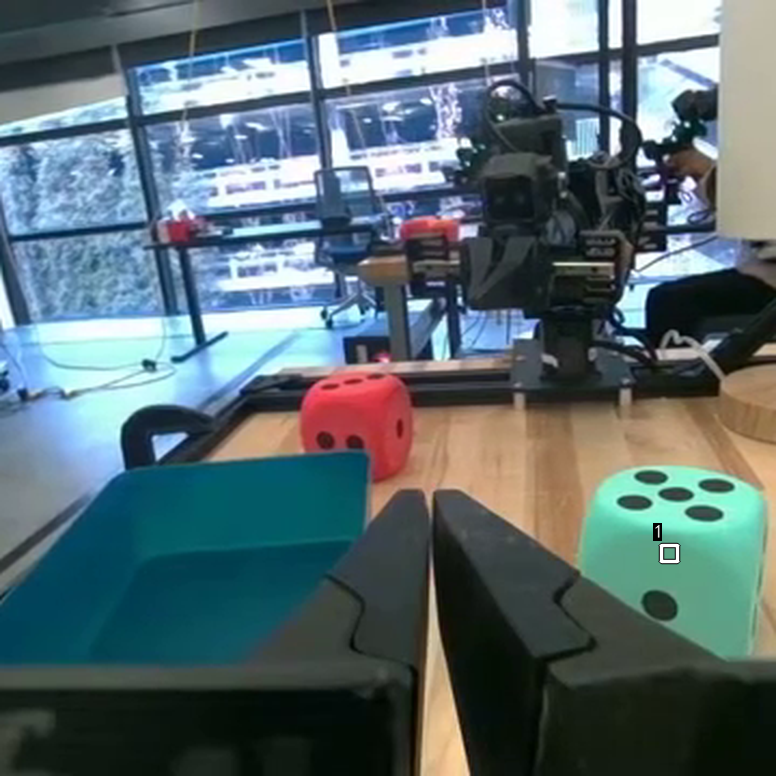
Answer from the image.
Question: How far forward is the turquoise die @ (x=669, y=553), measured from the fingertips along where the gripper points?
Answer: 188 mm.

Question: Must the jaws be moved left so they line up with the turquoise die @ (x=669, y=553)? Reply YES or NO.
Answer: NO.

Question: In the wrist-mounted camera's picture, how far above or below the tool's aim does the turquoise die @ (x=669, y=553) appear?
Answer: Down 128 mm.

